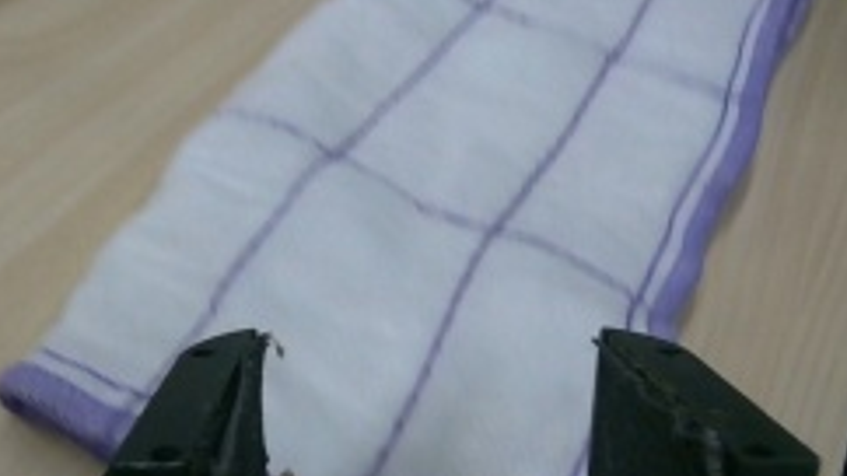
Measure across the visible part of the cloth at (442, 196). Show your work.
Actual size ≈ 13.7 cm
Endpoints: (250, 80), (669, 334)
Size in pixels = √((669 − 250)² + (334 − 80)²) = 490 px
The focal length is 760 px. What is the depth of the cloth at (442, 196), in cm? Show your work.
Distance = focal length × actual size ÷ size in pixels = 760 × 13.7 ÷ 490 = 21.2 cm
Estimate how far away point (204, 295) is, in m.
0.180
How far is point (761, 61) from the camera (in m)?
0.248
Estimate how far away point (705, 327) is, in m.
0.188
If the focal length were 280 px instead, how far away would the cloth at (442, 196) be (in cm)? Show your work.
Distance = focal length × actual size ÷ size in pixels = 280 × 13.7 ÷ 490 = 7.8 cm
